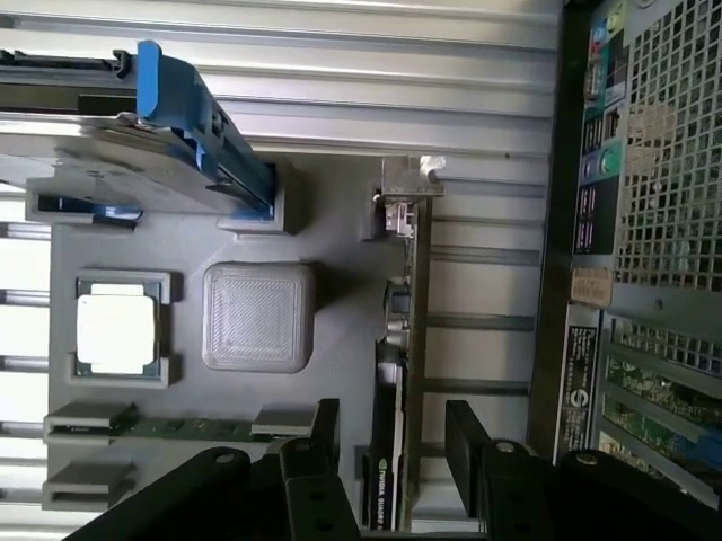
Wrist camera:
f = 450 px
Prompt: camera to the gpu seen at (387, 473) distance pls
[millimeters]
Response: I'd say 184 millimeters.

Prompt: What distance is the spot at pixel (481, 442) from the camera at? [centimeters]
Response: Looks like 11.3 centimeters.

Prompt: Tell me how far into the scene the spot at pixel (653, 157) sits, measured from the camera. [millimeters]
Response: Close to 182 millimeters.

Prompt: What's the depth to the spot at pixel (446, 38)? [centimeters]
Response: Depth: 25.7 centimeters.

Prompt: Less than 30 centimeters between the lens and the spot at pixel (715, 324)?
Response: yep

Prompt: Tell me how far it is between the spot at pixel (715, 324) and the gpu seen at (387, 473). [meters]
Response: I'd say 0.131 meters.

